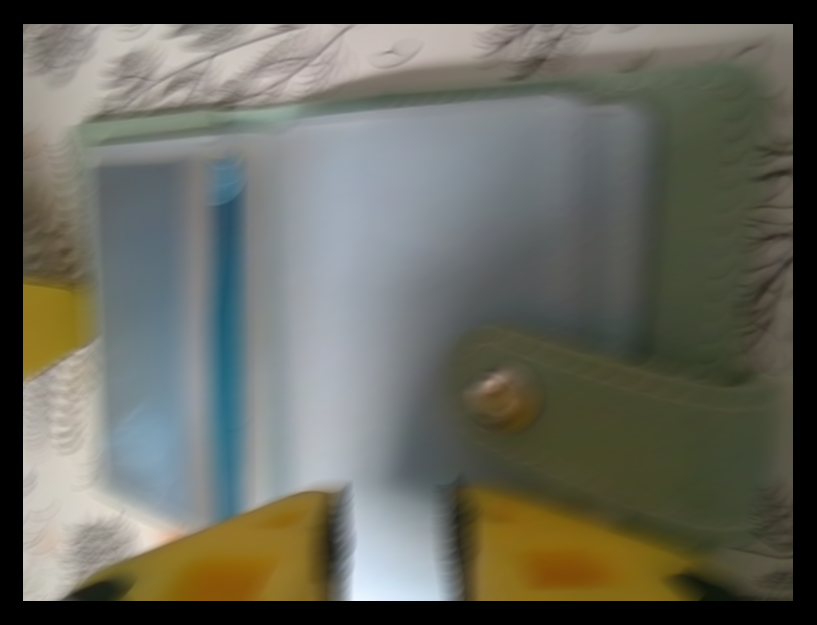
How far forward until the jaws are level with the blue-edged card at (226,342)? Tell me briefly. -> About 38 mm.
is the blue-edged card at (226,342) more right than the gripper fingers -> No
